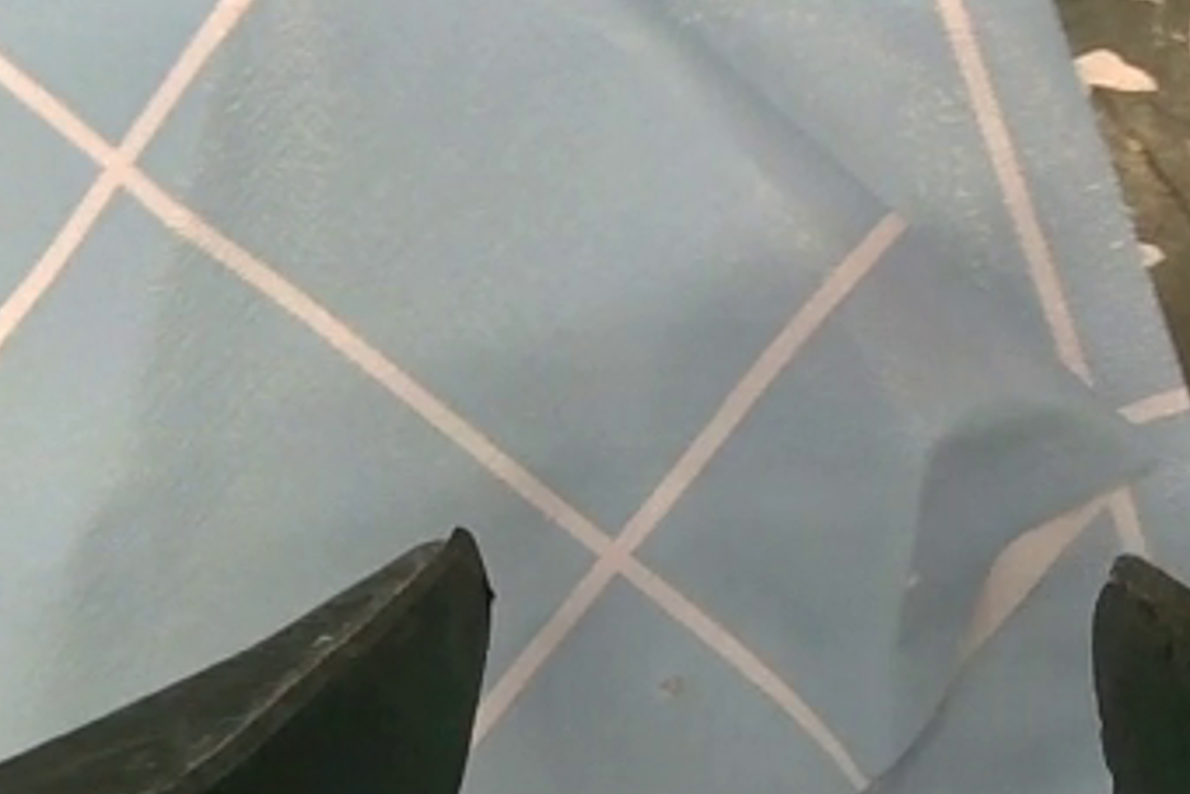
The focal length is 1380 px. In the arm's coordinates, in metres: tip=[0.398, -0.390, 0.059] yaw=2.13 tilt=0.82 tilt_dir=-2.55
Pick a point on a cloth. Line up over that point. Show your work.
Cloth: pixel (351, 68)
Where the gripper would land: (794, 536)
Gap right in the image ≈ -0.058 m
Gap up in the image ≈ 0.062 m
Image right, in the arm's axes = (cos(yaw), sin(yaw)) = (cos(2.13), sin(2.13)) = (-0.531, 0.848)
Image up, in the arm's axes = (-sin(yaw), cos(yaw)) = (-0.848, -0.531)
Move = gap right × image right + gap up × image up = -0.058 × (-0.531, 0.848) + 0.062 × (-0.848, -0.531) = (-0.022, -0.082) m
New position = tip + move = (0.398, -0.390) + (-0.022, -0.082) = (0.376, -0.472) m
Length of the move = √((-0.022)² + (-0.082)²) = 0.085 m
Already lined up (within 0.02 m)? 0.085 ≥ 0.02, so no
